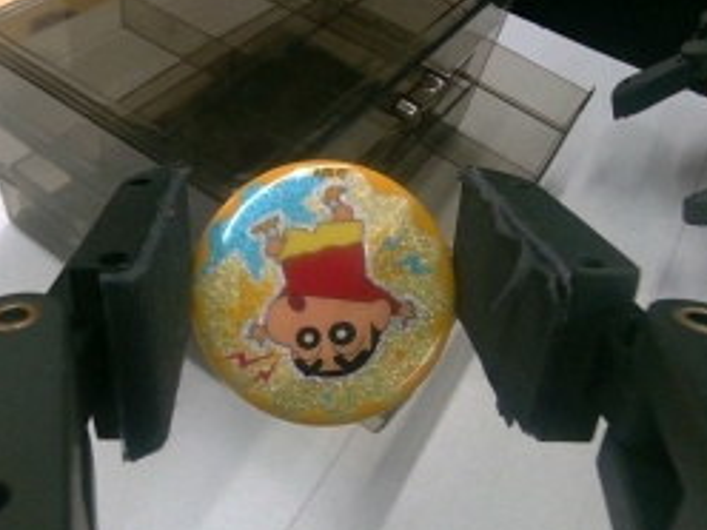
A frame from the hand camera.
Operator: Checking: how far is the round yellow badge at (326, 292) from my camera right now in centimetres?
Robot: Approx. 9.2 cm.
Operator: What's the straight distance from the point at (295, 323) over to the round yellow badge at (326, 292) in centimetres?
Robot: Approx. 0.7 cm.
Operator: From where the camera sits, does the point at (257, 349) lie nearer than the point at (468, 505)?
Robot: Yes.
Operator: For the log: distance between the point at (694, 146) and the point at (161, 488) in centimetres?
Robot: Approx. 41.5 cm.
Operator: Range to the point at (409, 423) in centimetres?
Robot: Approx. 26.2 cm.
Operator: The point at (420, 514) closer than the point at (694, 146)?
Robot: Yes.
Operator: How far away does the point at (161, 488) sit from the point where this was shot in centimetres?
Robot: Approx. 22.1 cm.
